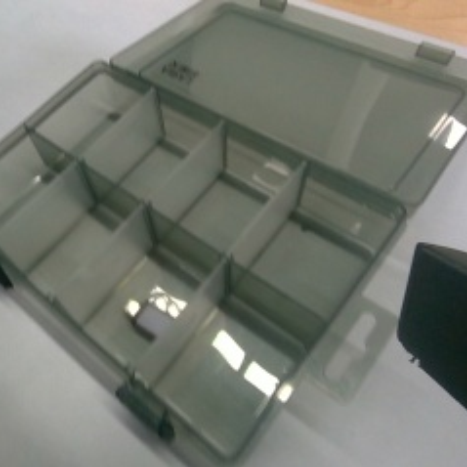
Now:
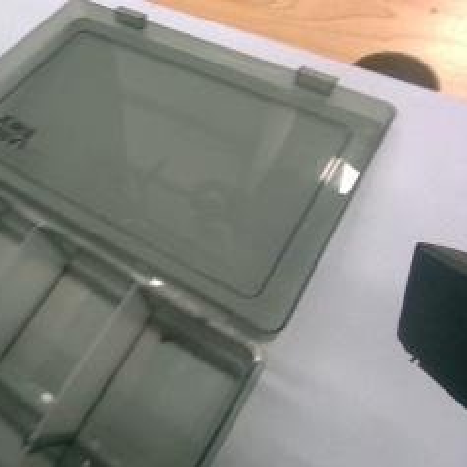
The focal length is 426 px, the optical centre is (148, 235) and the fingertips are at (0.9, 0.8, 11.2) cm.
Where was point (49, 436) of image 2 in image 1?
[234, 260]
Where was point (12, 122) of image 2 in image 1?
[180, 66]
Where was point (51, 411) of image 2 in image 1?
[238, 243]
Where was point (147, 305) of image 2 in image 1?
[296, 197]
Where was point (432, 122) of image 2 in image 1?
out of view
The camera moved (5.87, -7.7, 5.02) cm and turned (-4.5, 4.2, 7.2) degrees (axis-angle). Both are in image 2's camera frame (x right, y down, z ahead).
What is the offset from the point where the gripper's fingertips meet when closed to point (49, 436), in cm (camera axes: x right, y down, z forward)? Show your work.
Match in image 1: (234, 260)
Lens distortion: small
Corrected for the turn = (234, 260) rotated by (4.5, -4.2, -7.2) degrees = (202, 218)
Shift in y = 218 - 436 = -218 px
Pixels from centre = 218 - 235 = -17 px
Depth = (focal length · move down - pixels from centre · move ahead) / shift = (426 · (-7.7) - (-17) · 5.02) / (-218) = (-3280.2 - (-85.34)) / (-218) = -3194.86 / (-218) = 14.7 cm
Right of the camera = (x - centre x) · depth / focal length = (49 - 148) · 14.7 / 426 = -3.4 cm
Down from the camera = (y - centre y) · depth / focal length = (436 - 235) · 14.7 / 426 = 6.9 cm
Offset = (right, down, depth) - fingertips = (-3.4, 6.9, 14.7) - (0.9, 0.8, 11.2) = (-4.3, 6.1, 3.5) cm
If I closed now, would that point be between the fingertips? no
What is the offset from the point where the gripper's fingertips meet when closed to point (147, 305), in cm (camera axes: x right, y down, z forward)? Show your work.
Match in image 1: (296, 197)
Lens distortion: small
Corrected for the turn = (296, 197) rotated by (4.5, -4.2, -7.2) degrees = (255, 148)
Shift in y = 148 - 305 = -157 px
Pixels from centre = 148 - 235 = -87 px
Depth = (focal length · move down - pixels from centre · move ahead) / shift = (426 · (-7.7) - (-87) · 5.02) / (-157) = (-3280.2 - (-436.74)) / (-157) = -2843.46 / (-157) = 18.1 cm
Right of the camera = (x - centre x) · depth / focal length = (147 - 148) · 18.1 / 426 = 0.0 cm
Down from the camera = (y - centre y) · depth / focal length = (305 - 235) · 18.1 / 426 = 3.0 cm
Offset = (right, down, depth) - fingertips = (0.0, 3.0, 18.1) - (0.9, 0.8, 11.2) = (-0.9, 2.2, 6.9) cm
If I closed now, would that point be between the fingertips? no
